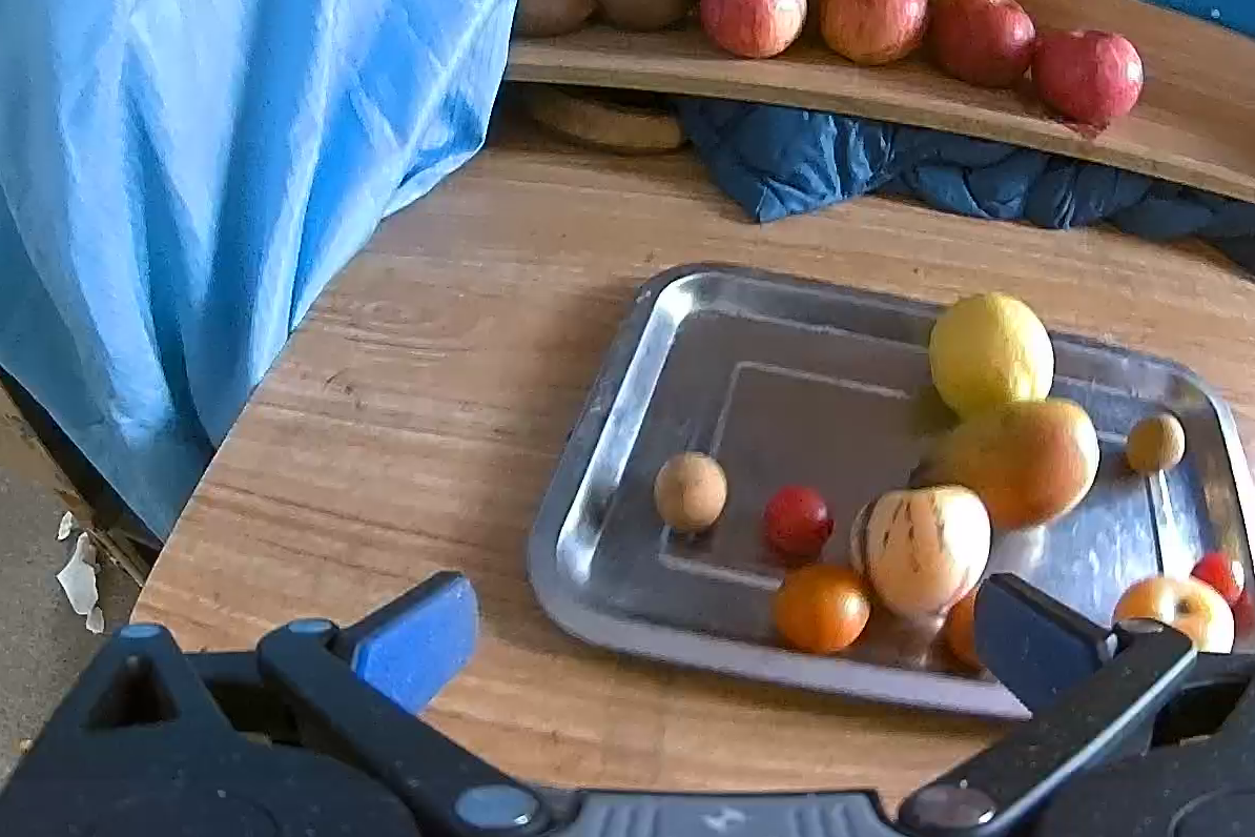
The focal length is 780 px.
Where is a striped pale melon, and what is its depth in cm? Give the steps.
Pixel: (924, 546)
Edges: (878, 599), (969, 490)
Apparent size = sqrt((969 - 878)^2 + (599 - 490)^2) = 142 px
Actual size: about 4.6 cm
Depth = focal length * actual size / apparent size = 780 * 4.6 / 142 = 25.3 cm
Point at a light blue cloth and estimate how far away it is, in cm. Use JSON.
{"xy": [172, 31], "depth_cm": 22.9}
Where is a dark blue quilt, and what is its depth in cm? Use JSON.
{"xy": [929, 167], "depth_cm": 41.5}
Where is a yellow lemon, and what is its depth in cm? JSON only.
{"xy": [992, 351], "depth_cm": 29.2}
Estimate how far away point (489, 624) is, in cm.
23.8
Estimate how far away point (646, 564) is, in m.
0.26
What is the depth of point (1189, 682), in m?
0.08
